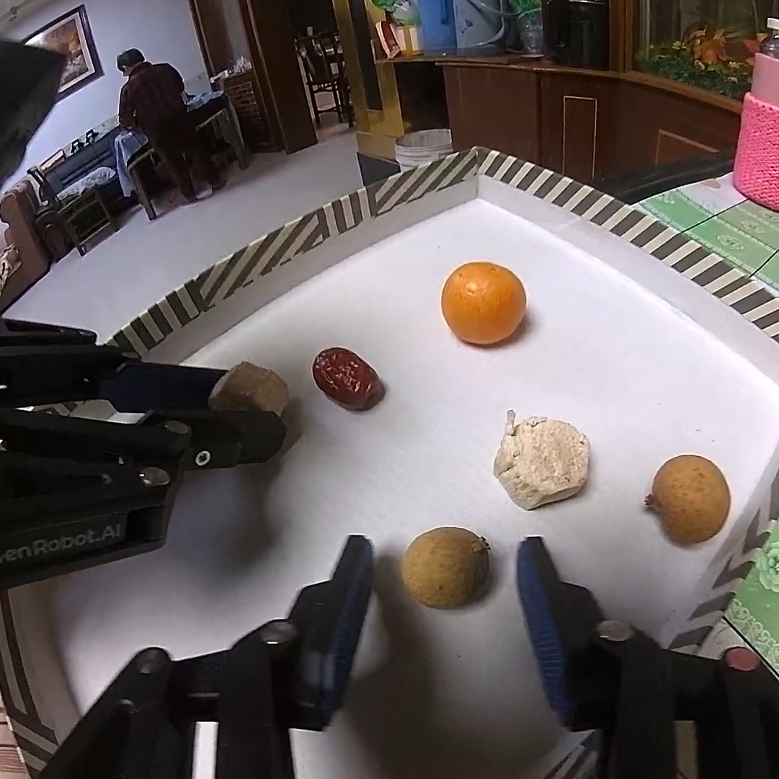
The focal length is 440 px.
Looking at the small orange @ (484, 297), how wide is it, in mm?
Probably around 33 millimeters.

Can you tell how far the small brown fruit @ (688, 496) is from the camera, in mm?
Estimated at 117 millimeters.

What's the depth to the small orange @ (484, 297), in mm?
Looks like 163 millimeters.

